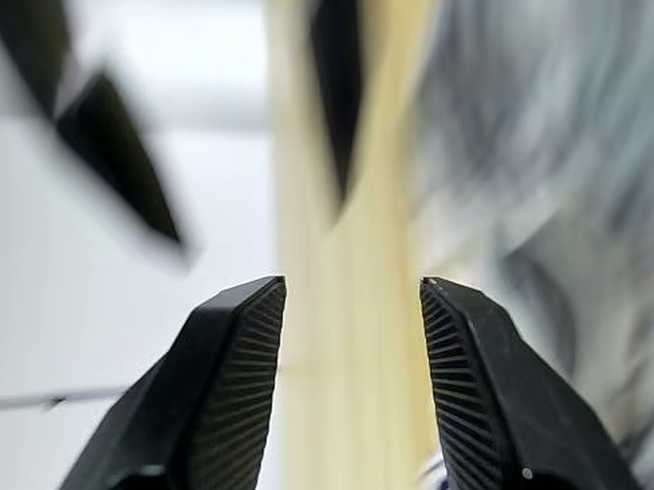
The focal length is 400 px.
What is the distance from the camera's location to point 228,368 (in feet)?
0.215

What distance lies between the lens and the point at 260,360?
0.081 m

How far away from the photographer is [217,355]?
0.065 meters

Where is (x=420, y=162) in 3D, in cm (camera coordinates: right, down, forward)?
(5.4, -4.8, 23.5)

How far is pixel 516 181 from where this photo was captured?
0.520 feet

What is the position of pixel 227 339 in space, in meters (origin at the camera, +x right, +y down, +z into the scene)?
(-0.016, 0.016, 0.067)

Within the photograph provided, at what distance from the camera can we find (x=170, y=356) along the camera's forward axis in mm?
64

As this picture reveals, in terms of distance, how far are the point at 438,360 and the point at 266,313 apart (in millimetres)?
37

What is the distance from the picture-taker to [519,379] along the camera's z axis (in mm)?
57

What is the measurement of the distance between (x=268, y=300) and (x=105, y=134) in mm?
62

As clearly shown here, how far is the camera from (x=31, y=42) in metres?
0.096

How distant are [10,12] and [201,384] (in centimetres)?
9.0

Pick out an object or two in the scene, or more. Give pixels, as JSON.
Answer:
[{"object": "striped cloth", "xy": [602, 192]}]

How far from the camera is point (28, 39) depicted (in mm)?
95
